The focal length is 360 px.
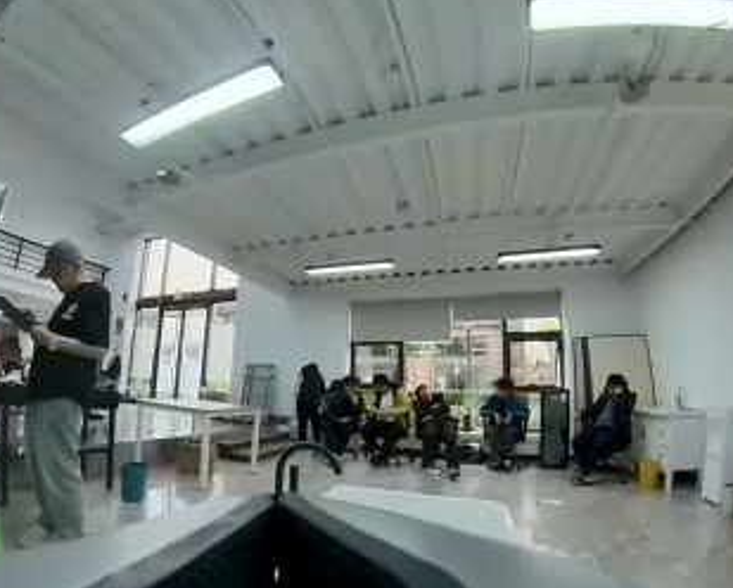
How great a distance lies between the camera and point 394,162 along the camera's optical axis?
3134mm

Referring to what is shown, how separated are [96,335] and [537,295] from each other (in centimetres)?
555.5

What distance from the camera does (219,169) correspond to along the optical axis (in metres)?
2.836

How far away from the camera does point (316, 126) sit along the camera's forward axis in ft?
8.614

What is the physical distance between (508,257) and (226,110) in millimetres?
3298

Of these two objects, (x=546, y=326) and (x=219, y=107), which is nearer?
(x=219, y=107)

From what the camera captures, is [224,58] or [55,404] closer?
[55,404]

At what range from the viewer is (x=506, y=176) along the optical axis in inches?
131.65

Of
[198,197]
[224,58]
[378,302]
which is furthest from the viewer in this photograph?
[378,302]

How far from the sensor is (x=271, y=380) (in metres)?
5.580

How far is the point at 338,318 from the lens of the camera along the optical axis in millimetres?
5665

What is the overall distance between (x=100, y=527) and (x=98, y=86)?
119.26 inches

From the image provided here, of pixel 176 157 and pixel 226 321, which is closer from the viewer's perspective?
pixel 176 157

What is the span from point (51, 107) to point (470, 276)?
214.62 inches

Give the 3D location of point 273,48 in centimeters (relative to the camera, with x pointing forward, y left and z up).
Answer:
(189.8, 47.9, 148.5)

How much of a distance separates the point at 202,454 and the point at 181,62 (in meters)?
3.170

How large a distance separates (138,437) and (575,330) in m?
5.753

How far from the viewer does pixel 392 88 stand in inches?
90.83

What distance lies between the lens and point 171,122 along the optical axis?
1.941m

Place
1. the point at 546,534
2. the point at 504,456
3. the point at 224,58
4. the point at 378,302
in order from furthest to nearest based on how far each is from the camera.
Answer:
1. the point at 378,302
2. the point at 504,456
3. the point at 546,534
4. the point at 224,58

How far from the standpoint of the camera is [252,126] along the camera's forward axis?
255.2cm

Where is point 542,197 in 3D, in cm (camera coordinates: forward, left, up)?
(368.2, -182.7, 98.6)

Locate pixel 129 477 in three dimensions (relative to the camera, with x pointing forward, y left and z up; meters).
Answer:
(2.166, 1.788, -1.447)
